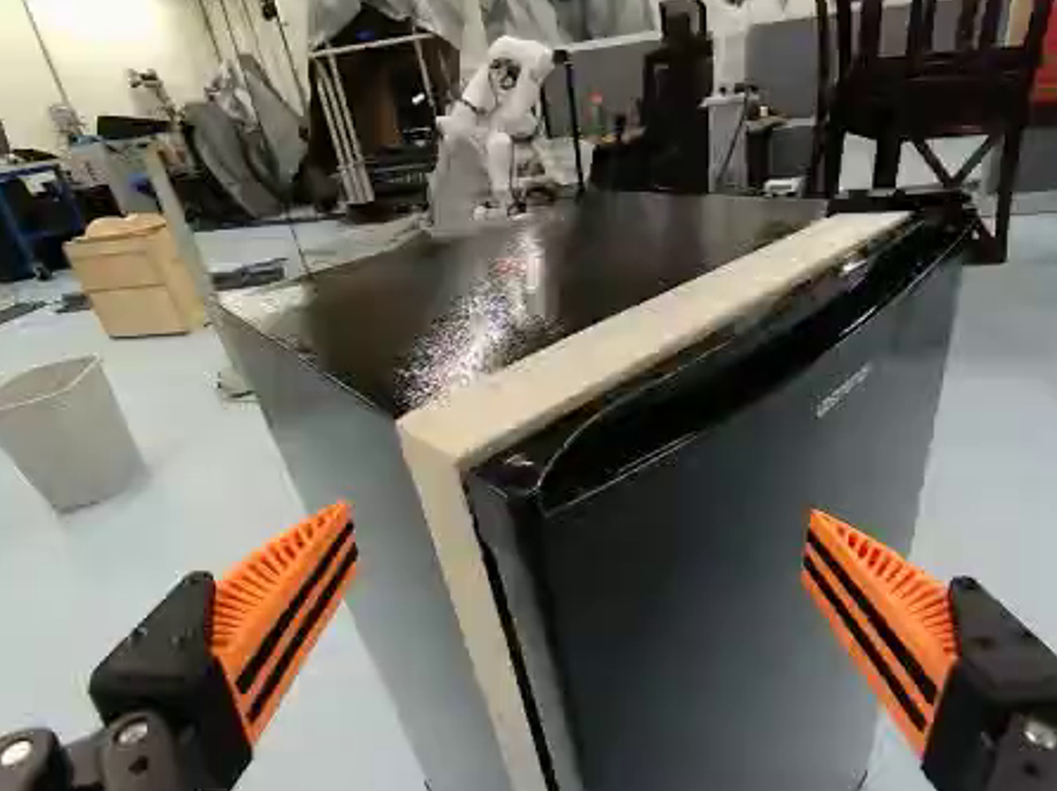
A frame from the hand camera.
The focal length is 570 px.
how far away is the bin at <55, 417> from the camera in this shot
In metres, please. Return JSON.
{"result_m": 1.503}
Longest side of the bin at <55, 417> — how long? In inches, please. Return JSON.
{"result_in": 16.1}
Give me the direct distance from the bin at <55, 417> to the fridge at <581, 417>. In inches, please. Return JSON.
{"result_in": 75.6}
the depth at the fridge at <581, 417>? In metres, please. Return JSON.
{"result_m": 0.229}
